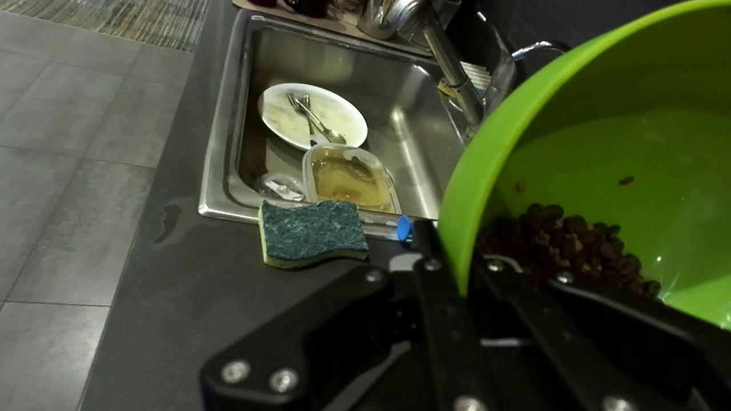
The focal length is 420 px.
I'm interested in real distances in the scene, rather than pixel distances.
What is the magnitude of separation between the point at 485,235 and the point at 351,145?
60.1cm

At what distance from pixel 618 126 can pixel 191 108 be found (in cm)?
49.5

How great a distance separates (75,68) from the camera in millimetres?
1880

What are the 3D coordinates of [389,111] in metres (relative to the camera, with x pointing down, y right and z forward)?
(-0.217, 0.054, 0.959)

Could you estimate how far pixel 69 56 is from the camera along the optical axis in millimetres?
1930

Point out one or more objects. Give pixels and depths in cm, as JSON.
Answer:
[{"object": "sink", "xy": [228, 172], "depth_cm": 48.0}, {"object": "white plate", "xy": [277, 111], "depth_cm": 79.4}, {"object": "sponge", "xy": [312, 230], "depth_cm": 43.2}, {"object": "bowl", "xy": [674, 166], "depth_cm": 22.0}]

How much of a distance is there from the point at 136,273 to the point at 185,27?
101.97 inches

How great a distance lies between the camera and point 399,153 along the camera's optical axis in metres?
0.863

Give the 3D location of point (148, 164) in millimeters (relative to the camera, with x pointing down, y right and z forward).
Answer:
(-157, -831, 1600)

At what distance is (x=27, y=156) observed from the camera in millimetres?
1444

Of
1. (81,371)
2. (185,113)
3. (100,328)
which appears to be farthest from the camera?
(100,328)

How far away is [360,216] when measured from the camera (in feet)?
1.629

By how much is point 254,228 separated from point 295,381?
36.5 cm

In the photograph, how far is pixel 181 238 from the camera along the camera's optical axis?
40.0 centimetres

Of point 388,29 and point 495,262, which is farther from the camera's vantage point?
point 388,29

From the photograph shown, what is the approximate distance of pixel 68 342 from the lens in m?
1.077

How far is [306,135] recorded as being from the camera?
30.45 inches

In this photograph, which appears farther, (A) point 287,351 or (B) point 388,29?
(B) point 388,29
